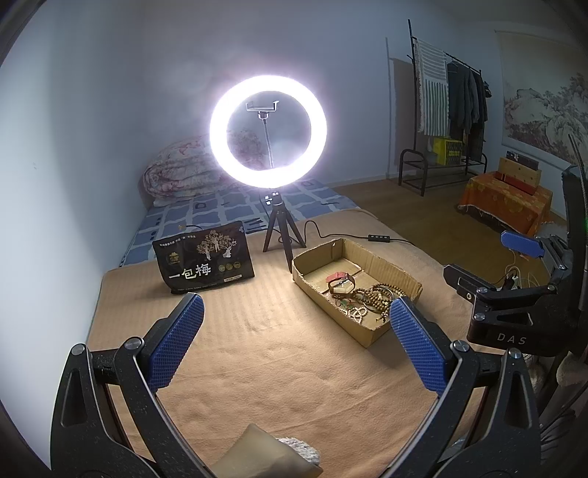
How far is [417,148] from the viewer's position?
2.01 m

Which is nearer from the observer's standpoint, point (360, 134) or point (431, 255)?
point (431, 255)

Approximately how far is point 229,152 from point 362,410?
0.56 m

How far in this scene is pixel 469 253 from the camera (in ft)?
3.48

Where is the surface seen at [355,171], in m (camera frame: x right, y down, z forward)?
(0.595, -0.596, 2.126)

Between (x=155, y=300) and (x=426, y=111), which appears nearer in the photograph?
(x=155, y=300)

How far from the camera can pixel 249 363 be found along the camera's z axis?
359mm

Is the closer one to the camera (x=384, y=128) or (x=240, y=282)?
(x=240, y=282)

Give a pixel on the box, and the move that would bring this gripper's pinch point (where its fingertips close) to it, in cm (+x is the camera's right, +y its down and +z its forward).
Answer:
(390, 272), offset (22.0, 5.8, 35.4)

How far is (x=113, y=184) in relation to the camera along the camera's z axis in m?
0.72

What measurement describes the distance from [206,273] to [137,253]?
452mm

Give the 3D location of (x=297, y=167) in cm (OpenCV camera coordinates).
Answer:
(0.7, -15.3, 51.6)

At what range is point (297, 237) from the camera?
66.2cm

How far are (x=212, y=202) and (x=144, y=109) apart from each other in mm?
955

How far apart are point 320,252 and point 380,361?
308mm

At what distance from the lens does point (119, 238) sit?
729 millimetres

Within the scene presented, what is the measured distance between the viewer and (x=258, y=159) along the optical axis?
1.25m

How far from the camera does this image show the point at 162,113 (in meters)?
1.25
